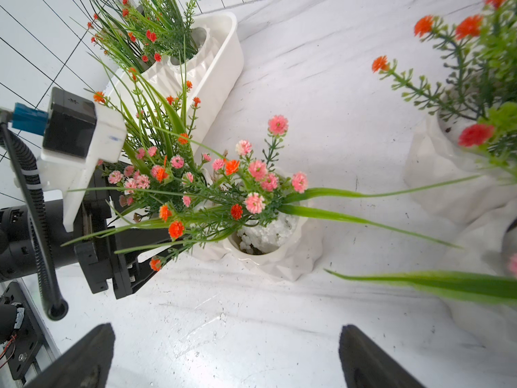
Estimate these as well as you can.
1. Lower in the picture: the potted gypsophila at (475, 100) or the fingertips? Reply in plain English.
The fingertips are lower in the picture.
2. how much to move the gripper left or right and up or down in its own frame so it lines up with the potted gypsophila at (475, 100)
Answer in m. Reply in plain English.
Aligning the claw with the potted gypsophila at (475, 100) in the tool frame takes 0.148 metres right and 0.079 metres up.
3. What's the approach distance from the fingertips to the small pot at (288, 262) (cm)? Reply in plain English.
Along the tool axis, the small pot at (288, 262) sits beyond the tool tip by 8.7 centimetres.
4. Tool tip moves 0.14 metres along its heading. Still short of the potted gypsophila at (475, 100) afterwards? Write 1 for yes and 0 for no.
0
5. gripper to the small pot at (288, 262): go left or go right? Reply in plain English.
To center on the small pot at (288, 262), the arm must translate right.
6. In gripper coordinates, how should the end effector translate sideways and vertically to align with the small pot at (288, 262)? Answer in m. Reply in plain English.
To center the small pot at (288, 262) on the tool axis, the gripper moves 0.050 metres right and 0.035 metres down.
